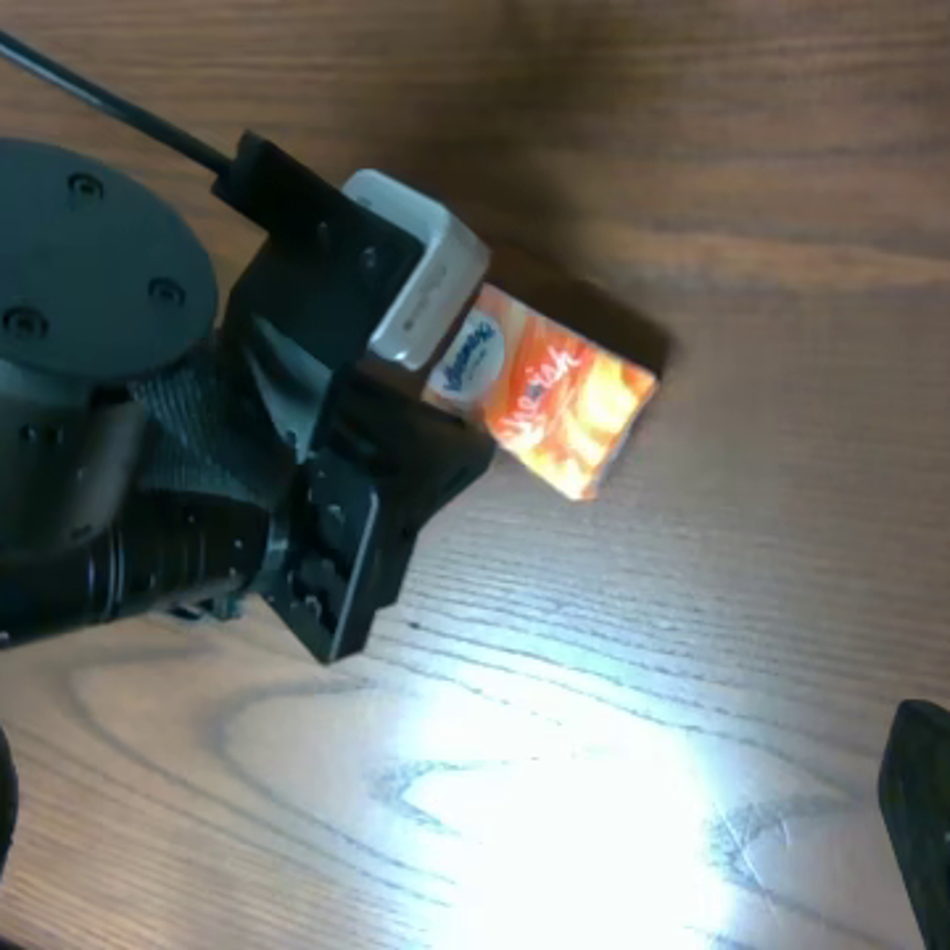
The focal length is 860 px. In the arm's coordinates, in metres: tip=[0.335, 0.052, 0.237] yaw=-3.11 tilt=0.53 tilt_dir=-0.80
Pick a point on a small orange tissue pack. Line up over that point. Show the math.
Small orange tissue pack: at (526, 378)
Going straight down, the gripper lands at: (675, 537)
Offset right in the picture ≈ -0.050 m
Offset up in the picture ≈ 0.059 m
Picture right, in the arm's axes = (cos(yaw), sin(yaw)) = (cos(-3.11), sin(-3.11)) = (-1.000, -0.032)
Picture up, in the arm's axes = (-sin(yaw), cos(yaw)) = (0.032, -1.000)
Move = offset right · picture right + offset up · picture up = -0.050 · (-1.000, -0.032) + 0.059 · (0.032, -1.000) = (0.052, -0.057) m
Target = tip + move = (0.335, 0.052) + (0.052, -0.057) = (0.387, -0.005) m
Distance to move = √(0.052² + (-0.057)²) = 0.077 m
Lined up before the move (within 0.02 m)? 0.077 ≥ 0.02, so no
